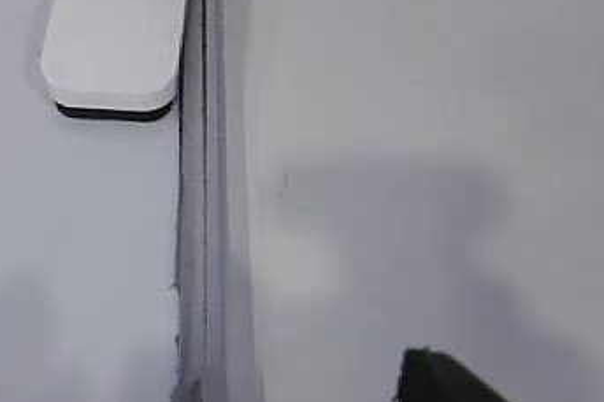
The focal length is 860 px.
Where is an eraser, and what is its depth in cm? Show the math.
Position in the image: (125, 2)
Endpoints: (51, 4), (185, 22)
Span in the image = sqrt((185 - 51)^2 + (22 - 4)^2) = 135 px
True span: about 6.3 cm
Distance = focal length * true span / span in the image = 860 * 6.3 / 135 = 40.1 cm
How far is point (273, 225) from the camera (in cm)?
35.2
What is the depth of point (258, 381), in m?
0.315
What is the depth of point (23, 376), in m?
0.316
